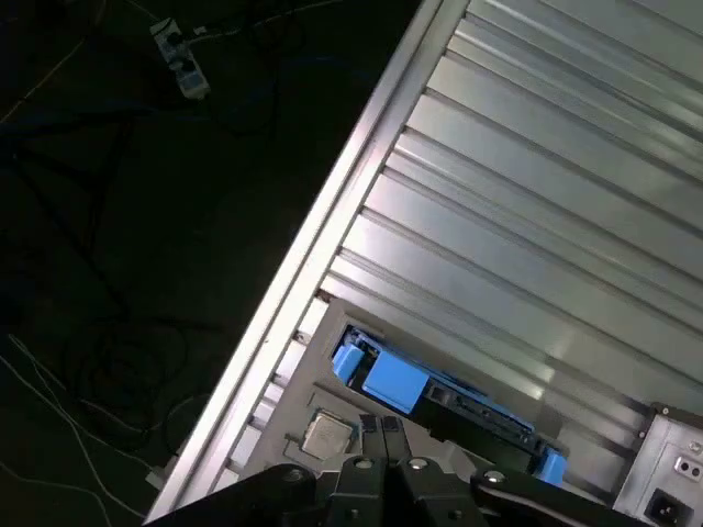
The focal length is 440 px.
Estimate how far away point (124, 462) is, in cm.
116.5
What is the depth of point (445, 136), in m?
0.375
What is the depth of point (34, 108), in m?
1.180
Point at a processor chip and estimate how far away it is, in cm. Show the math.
Pixel: (327, 434)
Edge pixels: (307, 428), (347, 447)
Apparent size = sqrt((347 - 307)^2 + (447 - 428)^2) = 44 px
Actual size: about 3.4 cm
Distance = focal length * actual size / apparent size = 440 * 3.4 / 44 = 34.0 cm
